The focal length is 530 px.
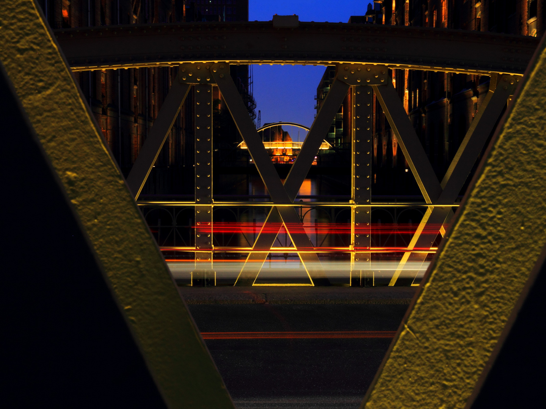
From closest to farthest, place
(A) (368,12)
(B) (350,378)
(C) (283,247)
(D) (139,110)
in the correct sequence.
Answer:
(B) (350,378) < (C) (283,247) < (D) (139,110) < (A) (368,12)

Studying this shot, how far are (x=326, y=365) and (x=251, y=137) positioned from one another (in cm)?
380

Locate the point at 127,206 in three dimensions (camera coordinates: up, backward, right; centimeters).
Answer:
(0, -101, -28)

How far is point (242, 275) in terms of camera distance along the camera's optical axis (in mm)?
8999

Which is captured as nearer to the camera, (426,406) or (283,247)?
(426,406)

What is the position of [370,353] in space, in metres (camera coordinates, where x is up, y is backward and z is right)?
(-1.63, -5.78, 1.06)

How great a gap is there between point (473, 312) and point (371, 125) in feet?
25.7

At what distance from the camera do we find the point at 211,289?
847 cm

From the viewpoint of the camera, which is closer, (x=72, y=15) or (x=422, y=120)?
(x=72, y=15)

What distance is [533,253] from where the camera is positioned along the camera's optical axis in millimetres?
969

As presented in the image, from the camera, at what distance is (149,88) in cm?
4256

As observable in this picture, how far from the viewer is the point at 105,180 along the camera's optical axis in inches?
40.2

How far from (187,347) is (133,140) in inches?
1467

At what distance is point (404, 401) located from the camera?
100 centimetres

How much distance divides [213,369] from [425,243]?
8071mm

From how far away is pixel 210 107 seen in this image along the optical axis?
8.06m

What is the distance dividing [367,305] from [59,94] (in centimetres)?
727

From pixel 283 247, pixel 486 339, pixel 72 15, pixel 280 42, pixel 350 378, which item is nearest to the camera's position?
pixel 486 339

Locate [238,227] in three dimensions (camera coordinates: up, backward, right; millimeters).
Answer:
(-477, -10861, -710)

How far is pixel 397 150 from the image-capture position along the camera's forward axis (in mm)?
50854

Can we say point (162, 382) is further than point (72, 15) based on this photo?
No

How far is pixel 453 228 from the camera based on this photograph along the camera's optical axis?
3.22ft

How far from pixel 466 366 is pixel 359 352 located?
5074mm
